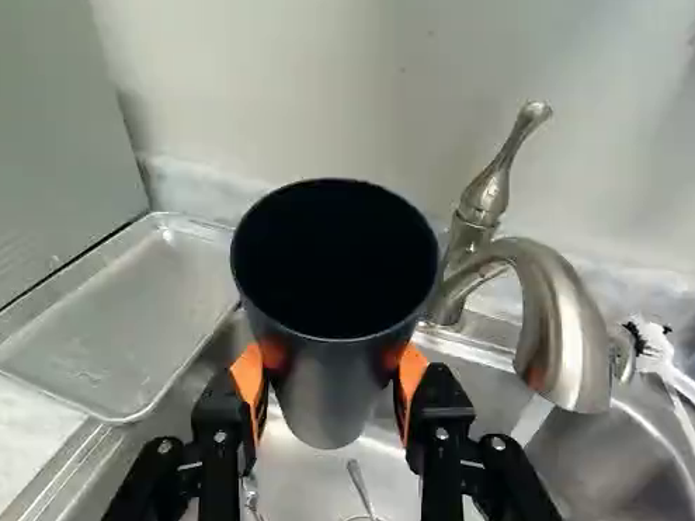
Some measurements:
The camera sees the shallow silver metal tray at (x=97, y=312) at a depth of 0.40 m.
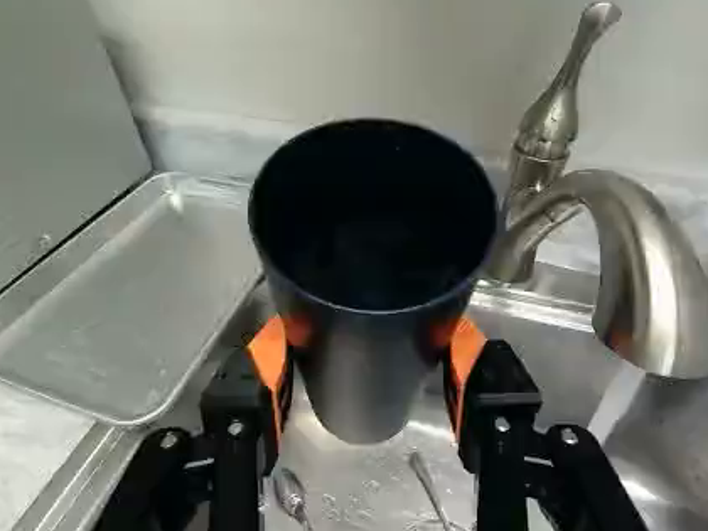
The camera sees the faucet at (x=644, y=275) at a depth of 0.19 m.
